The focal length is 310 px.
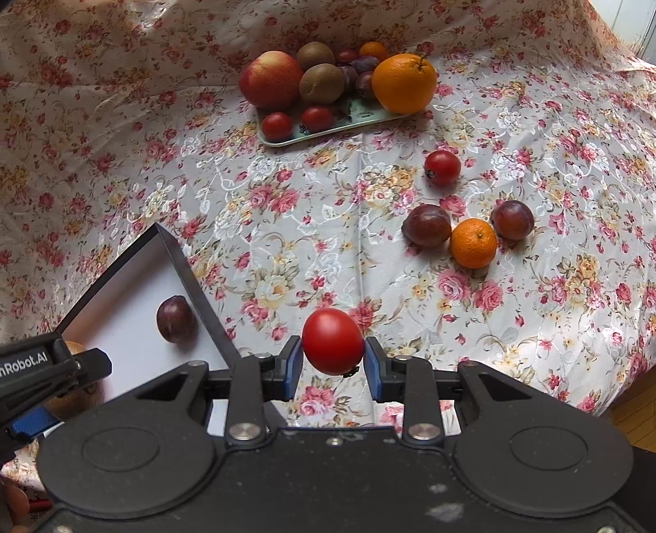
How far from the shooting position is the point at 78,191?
0.297 meters

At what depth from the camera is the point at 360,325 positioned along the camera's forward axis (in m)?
0.231

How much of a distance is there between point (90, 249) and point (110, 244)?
0.048 meters

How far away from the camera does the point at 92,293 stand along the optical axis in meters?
0.237

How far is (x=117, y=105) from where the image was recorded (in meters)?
0.282

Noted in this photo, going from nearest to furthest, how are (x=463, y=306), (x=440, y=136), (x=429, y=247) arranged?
(x=463, y=306) < (x=429, y=247) < (x=440, y=136)

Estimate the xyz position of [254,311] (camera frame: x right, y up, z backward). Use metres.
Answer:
(-0.069, -0.035, -0.248)

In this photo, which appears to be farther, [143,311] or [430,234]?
[143,311]

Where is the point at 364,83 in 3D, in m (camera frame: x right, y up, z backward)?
(0.030, 0.203, -0.290)

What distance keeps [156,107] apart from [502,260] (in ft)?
1.436

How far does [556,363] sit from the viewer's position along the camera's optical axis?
0.606 ft

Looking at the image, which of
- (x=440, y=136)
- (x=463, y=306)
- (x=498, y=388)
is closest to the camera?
(x=498, y=388)

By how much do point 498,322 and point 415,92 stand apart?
219 millimetres

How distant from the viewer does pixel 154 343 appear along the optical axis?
0.807 ft

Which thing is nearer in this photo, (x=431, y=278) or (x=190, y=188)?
(x=431, y=278)

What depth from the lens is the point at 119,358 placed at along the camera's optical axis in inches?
9.66

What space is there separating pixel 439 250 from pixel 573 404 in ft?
0.579

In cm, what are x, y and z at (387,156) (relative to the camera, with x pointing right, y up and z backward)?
(5.0, 11.1, -28.4)

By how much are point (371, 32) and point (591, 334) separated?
0.418 metres

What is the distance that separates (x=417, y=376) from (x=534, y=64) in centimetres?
50.3

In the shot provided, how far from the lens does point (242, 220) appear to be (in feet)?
0.923

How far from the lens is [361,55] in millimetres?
321
